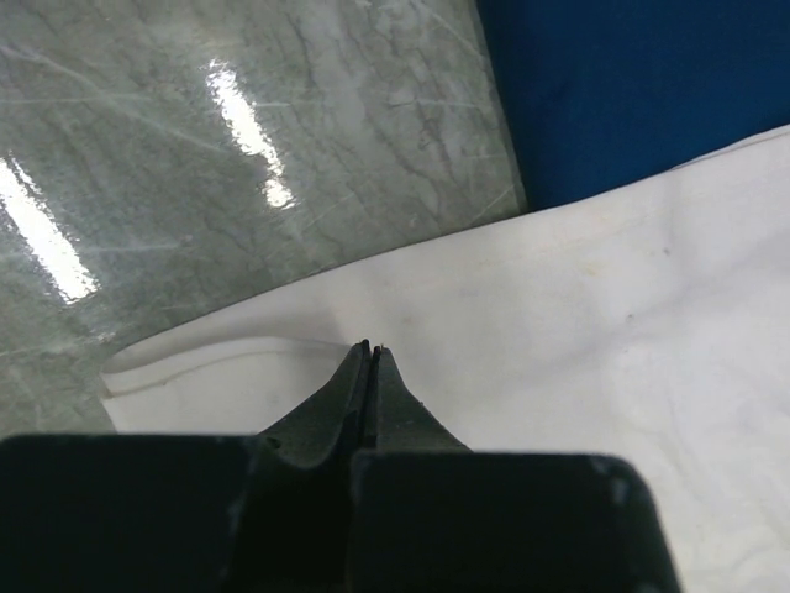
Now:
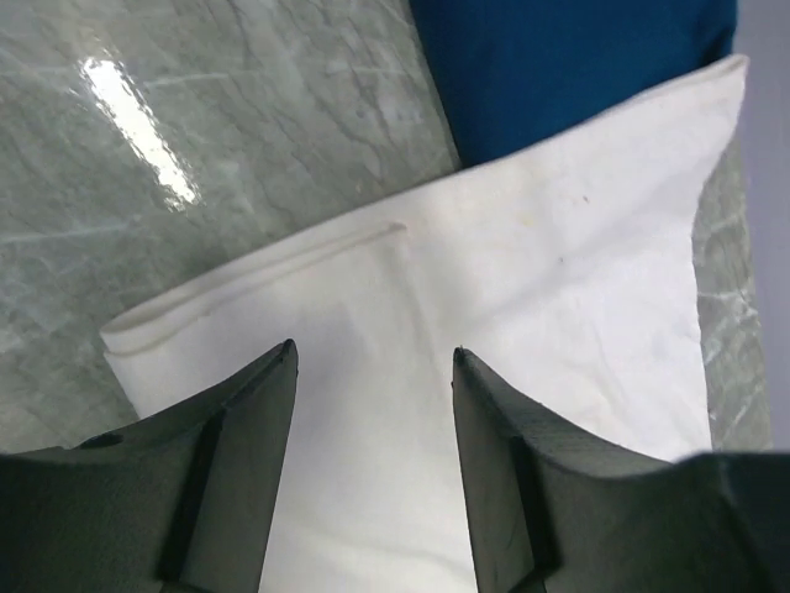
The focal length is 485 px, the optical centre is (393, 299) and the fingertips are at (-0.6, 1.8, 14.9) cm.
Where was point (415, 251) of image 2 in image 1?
[467, 295]
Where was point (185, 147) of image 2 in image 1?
[241, 173]
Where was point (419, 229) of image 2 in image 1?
[473, 272]
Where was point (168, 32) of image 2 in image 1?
[235, 62]
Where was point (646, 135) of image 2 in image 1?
[746, 185]
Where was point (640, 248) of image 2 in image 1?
[730, 310]
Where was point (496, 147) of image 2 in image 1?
[567, 188]
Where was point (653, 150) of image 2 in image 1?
[757, 201]
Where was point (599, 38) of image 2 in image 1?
[696, 76]
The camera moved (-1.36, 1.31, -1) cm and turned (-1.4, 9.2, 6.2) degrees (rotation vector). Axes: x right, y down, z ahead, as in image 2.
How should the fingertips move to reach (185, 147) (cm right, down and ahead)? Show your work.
Match in image 1: (241, 173)
Lens distortion: small
With the camera's turn undone = (241, 173) rotated by (1.4, -9.2, -6.2) degrees = (134, 174)
Disparity in x = 134 − 185 = -51 px
Pixels from centre = 134 − 393 = -259 px
Depth = (focal length × move right − pixels from centre × move ahead) / disparity = (485 × (-1.36) − (-259) × (-1)) / (-51) = (-659.6 − 259) / (-51) = -918.6 / (-51) = 18.0 cm
Right of the camera = (x − centre x) × depth / focal length = (185 − 393) × 18.0 / 485 = -7.7 cm
Down from the camera = (y − centre y) × depth / focal length = (147 − 299) × 18.0 / 485 = -5.6 cm
From the fingertips = (right, down, depth) − fingertips = (-7.7, -5.6, 18.0) − (-0.6, 1.8, 14.9) = (-7.1, -7.4, 3.1) cm
Between the fingers? no
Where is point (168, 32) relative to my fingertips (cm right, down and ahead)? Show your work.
Match in image 1: (235, 62)
Lens distortion: small
With the camera's turn undone = (235, 62) rotated by (1.4, -9.2, -6.2) degrees = (112, 53)
Disparity in x = 112 − 168 = -56 px
Pixels from centre = 112 − 393 = -281 px
Depth = (focal length × move right − pixels from centre × move ahead) / disparity = (485 × (-1.36) − (-281) × (-1)) / (-56) = (-659.6 − 281) / (-56) = -940.6 / (-56) = 16.8 cm
Right of the camera ≈ -7.9 cm
Down from the camera ≈ -9.4 cm
From the fingertips = (right, down, depth) − fingertips = (-7.9, -9.4, 16.8) − (-0.6, 1.8, 14.9) = (-7.3, -11.2, 1.9) cm
Between the fingers? no
